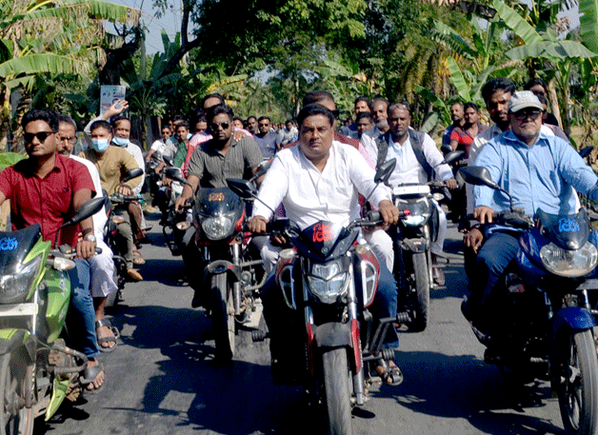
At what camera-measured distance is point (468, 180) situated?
4.71 meters

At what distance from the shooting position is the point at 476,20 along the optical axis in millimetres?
18495

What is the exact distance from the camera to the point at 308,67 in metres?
33.0

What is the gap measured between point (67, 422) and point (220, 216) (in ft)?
6.91

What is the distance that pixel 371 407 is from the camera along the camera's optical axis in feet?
16.5

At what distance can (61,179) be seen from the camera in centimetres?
521

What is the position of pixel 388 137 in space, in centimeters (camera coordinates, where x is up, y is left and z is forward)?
(79, -88, 813)

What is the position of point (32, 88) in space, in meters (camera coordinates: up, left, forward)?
(2.10, 4.31, 13.28)

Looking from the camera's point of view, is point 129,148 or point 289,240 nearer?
point 289,240

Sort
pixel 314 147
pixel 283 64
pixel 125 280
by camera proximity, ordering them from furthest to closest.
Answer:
pixel 283 64
pixel 125 280
pixel 314 147

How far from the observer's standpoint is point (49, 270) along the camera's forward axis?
15.3ft

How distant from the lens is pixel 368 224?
176 inches

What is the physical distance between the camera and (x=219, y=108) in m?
7.47

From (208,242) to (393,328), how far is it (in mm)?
2251

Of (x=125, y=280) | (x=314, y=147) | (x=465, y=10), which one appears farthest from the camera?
(x=465, y=10)

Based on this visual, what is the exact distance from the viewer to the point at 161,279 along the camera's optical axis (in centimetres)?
1010

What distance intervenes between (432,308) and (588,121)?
273 inches

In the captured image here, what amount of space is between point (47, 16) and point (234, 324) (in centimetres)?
750

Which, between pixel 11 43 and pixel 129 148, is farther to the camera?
pixel 11 43

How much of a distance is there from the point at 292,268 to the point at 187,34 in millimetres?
23931

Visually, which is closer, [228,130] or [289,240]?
[289,240]

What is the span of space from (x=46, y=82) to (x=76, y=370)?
10.6 metres

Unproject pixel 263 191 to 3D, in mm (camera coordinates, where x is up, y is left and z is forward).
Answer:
(154, 214, 4935)
